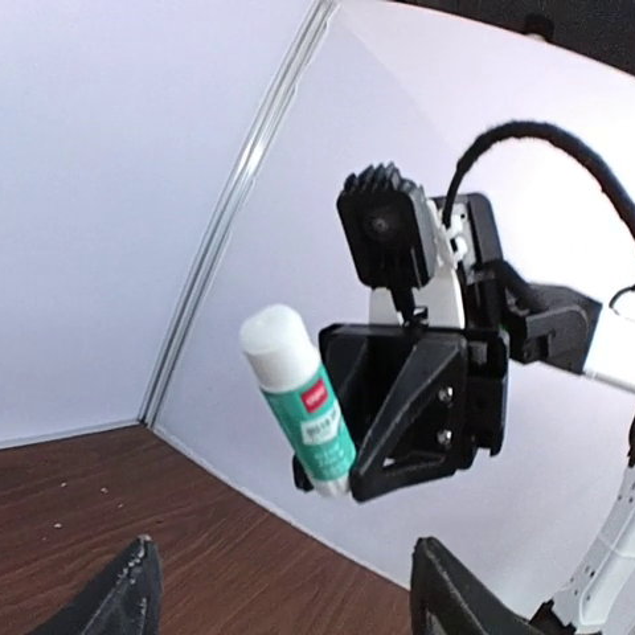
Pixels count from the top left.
**Question:** Would you mind estimating how wide the glue stick is?
**Answer:** 1.8 cm

**Question:** How far into the scene is the glue stick, counting from the camera?
**Answer:** 11.2 cm

